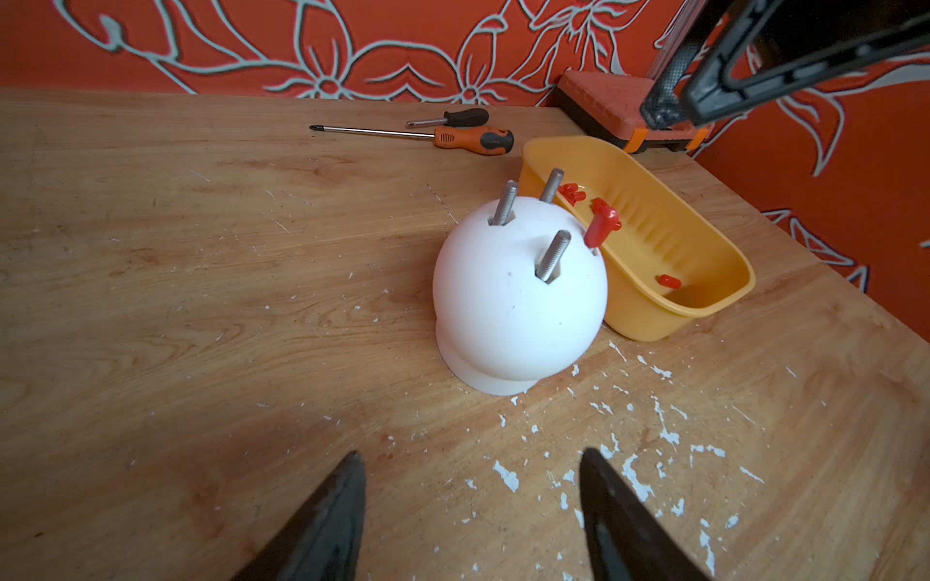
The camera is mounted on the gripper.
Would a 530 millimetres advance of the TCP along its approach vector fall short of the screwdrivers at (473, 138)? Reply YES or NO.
NO
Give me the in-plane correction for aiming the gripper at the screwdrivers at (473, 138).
5 millimetres right / 51 millimetres up
